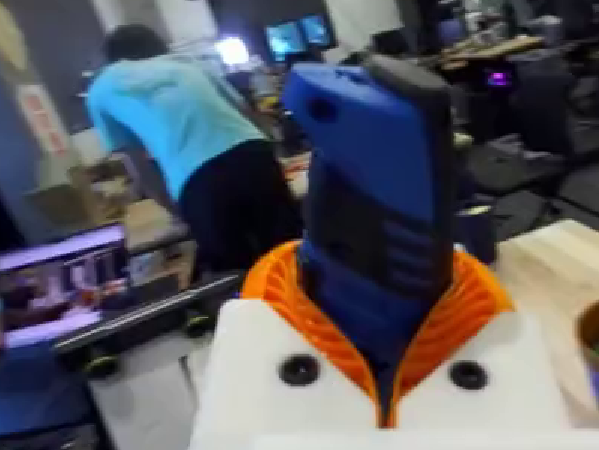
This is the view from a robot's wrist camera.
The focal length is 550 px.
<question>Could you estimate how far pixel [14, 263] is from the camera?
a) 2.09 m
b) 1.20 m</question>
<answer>b) 1.20 m</answer>
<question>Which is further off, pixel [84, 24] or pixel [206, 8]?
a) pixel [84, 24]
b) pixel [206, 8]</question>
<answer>b) pixel [206, 8]</answer>
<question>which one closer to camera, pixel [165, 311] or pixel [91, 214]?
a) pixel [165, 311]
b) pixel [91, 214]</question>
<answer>a) pixel [165, 311]</answer>
